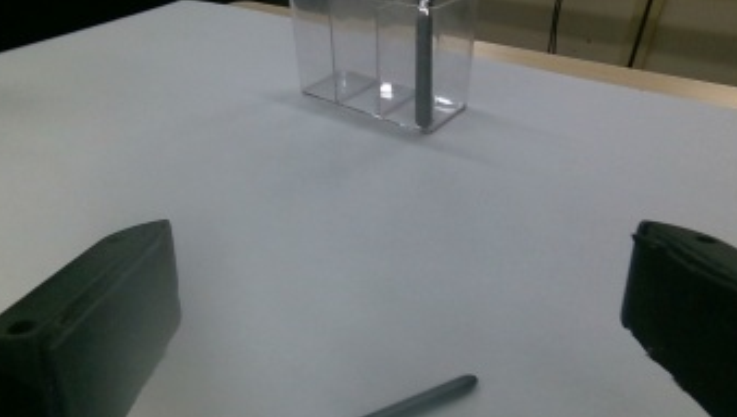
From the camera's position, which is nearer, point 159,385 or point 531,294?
point 159,385

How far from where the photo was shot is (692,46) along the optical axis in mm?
1250

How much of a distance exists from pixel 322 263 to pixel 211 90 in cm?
24.1

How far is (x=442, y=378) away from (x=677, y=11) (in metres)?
1.43

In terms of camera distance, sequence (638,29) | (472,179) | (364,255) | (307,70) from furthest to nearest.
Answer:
(638,29) > (307,70) > (472,179) > (364,255)

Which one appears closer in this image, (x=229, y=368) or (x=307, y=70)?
(x=229, y=368)

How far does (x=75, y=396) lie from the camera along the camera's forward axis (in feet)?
0.19

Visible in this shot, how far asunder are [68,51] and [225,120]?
0.28m

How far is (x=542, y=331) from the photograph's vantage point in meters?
0.20

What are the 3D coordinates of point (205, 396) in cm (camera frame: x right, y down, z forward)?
(-6.1, 7.1, 17.6)

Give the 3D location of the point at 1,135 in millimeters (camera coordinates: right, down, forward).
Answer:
(-278, -55, 347)

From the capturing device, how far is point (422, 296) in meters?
0.21

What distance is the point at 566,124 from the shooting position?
33.2 cm

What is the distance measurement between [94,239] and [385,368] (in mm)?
173

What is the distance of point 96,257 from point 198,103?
335 millimetres

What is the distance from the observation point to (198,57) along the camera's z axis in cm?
46.5

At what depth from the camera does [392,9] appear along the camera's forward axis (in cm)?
29.0

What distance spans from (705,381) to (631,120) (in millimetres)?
307

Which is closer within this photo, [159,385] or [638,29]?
[159,385]

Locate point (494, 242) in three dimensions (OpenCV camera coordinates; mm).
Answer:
(63, 17, 239)

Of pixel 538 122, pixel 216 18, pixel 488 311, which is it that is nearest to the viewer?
pixel 488 311

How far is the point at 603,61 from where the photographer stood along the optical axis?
4.529 feet

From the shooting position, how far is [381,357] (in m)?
0.19
